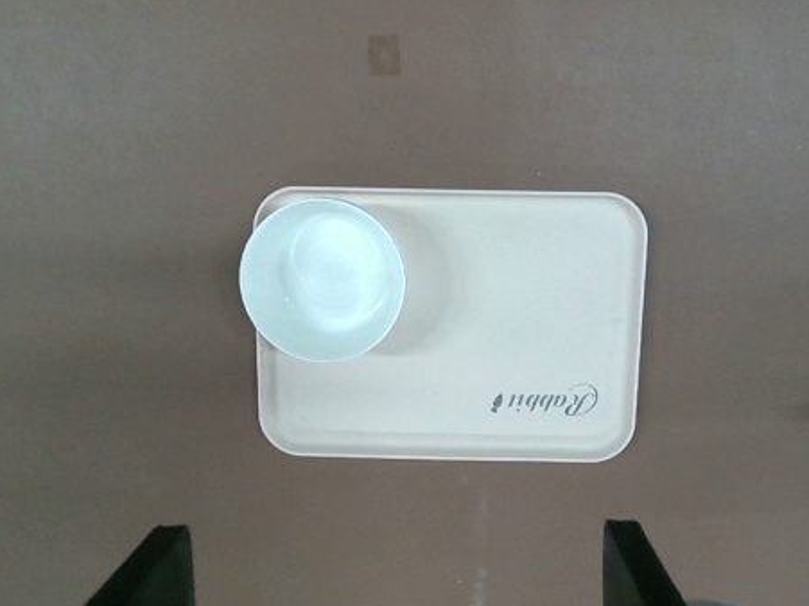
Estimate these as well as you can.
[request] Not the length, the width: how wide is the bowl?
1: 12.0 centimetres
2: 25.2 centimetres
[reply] 1
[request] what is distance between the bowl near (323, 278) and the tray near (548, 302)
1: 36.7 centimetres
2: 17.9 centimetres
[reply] 2
